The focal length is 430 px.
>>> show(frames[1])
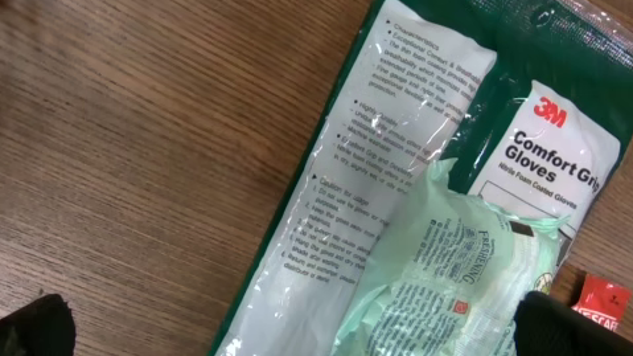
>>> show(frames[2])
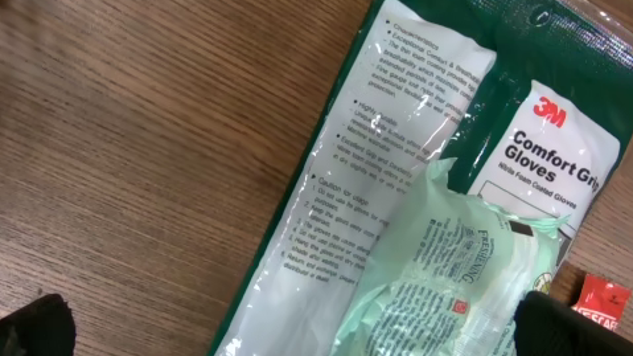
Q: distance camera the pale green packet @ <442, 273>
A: 0.154 m.
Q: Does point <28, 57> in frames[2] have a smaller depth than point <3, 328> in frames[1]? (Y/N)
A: N.
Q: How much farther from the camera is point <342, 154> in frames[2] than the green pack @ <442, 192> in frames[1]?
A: 0.031 m.
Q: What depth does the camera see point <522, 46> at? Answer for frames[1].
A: 0.187 m.
